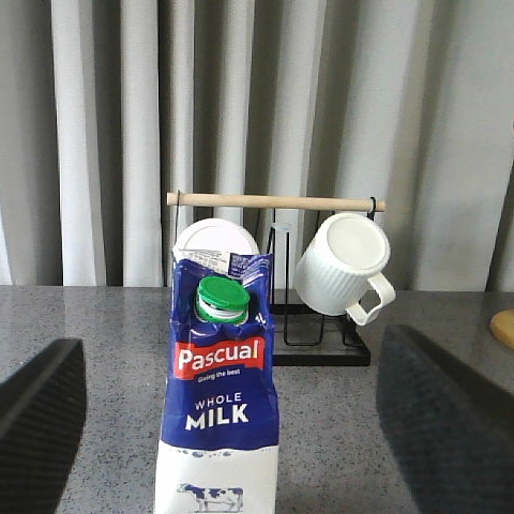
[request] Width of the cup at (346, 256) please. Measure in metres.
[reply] 0.099 m
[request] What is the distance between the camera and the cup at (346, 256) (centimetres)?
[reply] 53.1 cm
